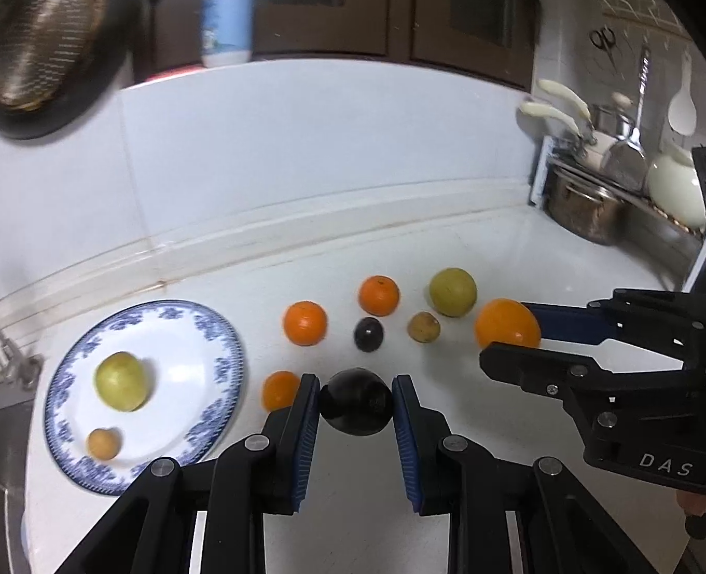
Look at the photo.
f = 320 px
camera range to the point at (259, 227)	391 mm.
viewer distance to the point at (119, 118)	240 mm.
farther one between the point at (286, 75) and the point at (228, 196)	The point at (228, 196).
